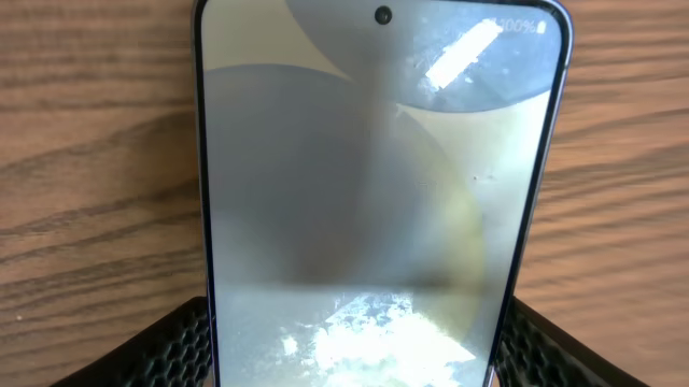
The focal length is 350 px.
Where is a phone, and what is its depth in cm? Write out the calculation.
Location: (377, 102)
Endpoints: (202, 193), (536, 193)
Size in pixels = 536 − 202 = 334 px
Actual size ≈ 7.3 cm
Depth = focal length × actual size / size in pixels = 350 × 7.3 / 334 = 7.6 cm
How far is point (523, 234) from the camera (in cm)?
7.9
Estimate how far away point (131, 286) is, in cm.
11.6
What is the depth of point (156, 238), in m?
0.110
